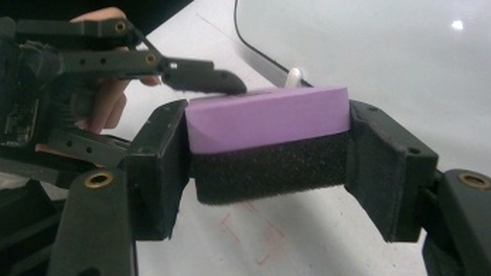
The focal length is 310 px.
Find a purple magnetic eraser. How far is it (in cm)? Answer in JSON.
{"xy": [268, 116], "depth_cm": 8.8}
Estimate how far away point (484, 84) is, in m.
0.13
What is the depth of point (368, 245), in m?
0.17
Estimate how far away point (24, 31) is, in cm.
14.7
